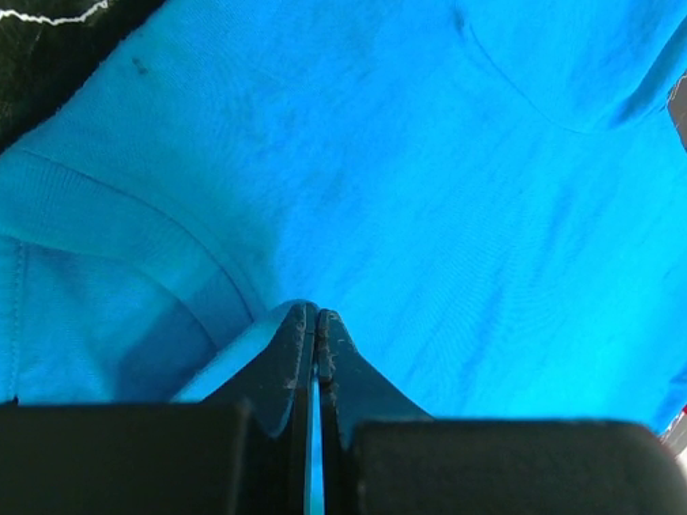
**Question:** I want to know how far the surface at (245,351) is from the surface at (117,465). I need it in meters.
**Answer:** Roughly 0.148 m in a straight line.

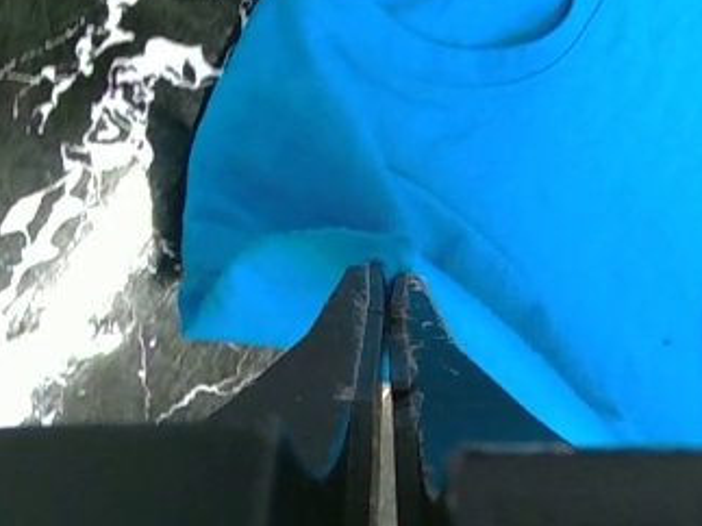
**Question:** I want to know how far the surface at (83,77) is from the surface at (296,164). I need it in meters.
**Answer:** Roughly 0.073 m in a straight line.

